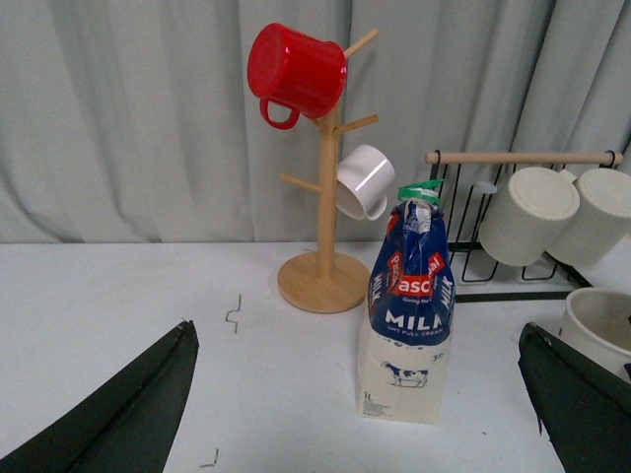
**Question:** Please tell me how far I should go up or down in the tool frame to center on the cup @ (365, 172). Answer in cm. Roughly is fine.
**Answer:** down by 9 centimeters

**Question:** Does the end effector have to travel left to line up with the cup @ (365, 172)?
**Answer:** no

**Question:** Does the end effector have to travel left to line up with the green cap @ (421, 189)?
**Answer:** no

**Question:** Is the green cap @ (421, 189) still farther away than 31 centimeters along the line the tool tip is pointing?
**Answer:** no

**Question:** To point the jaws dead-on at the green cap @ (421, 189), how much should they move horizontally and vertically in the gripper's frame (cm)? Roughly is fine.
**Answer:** right by 7 centimeters / down by 4 centimeters

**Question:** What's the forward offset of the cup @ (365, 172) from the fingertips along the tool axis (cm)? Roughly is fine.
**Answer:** around 37 centimeters

